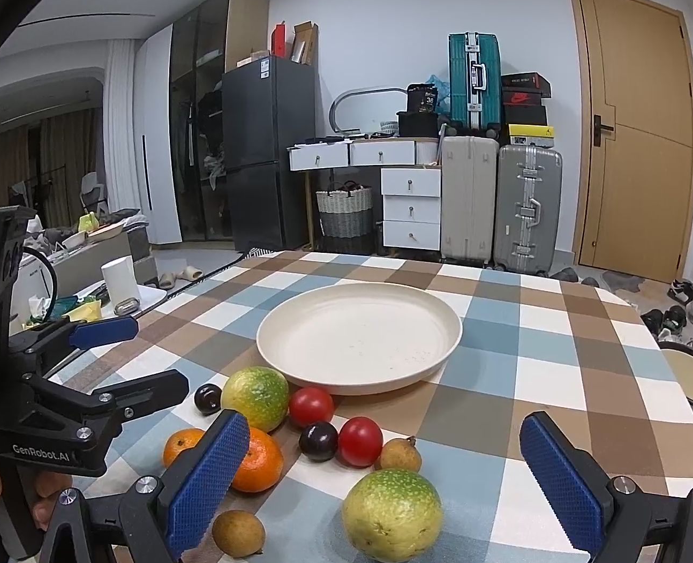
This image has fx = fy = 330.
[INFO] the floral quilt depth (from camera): not visible
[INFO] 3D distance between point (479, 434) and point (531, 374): 3.7 in
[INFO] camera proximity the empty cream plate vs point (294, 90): the empty cream plate
